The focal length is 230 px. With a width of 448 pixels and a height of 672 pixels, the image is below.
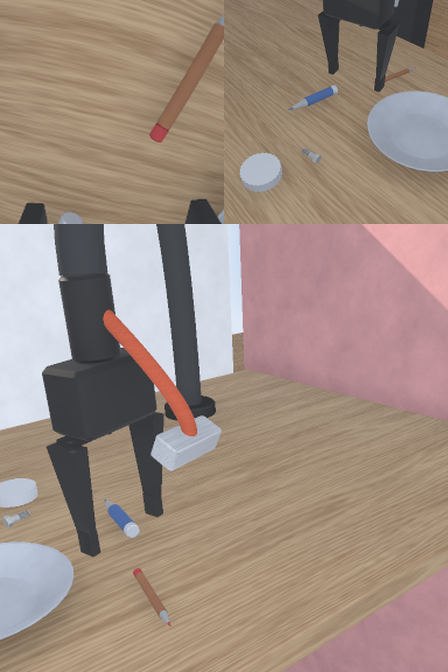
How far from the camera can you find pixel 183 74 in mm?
129

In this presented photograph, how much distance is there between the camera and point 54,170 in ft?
0.461

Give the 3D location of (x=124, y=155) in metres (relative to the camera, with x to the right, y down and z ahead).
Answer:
(0.008, 0.026, 0.140)

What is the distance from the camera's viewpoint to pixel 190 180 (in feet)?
0.477

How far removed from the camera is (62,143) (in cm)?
13.6

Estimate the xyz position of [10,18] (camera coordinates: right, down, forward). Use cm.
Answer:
(-5.5, -5.5, 11.8)

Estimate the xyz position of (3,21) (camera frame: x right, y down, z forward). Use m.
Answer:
(-0.060, -0.054, 0.118)

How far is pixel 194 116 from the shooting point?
13.5cm

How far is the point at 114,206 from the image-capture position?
0.148m

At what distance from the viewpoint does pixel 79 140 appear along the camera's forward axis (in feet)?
0.447

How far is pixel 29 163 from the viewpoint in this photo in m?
0.139

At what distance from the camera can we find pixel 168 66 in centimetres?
12.8
